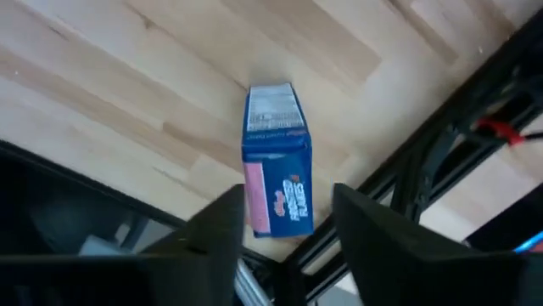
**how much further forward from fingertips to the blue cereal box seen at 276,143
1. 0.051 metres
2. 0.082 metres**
1.

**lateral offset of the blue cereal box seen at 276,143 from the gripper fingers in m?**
0.007 metres left

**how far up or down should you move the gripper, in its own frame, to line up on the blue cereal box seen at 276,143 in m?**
0.005 metres up

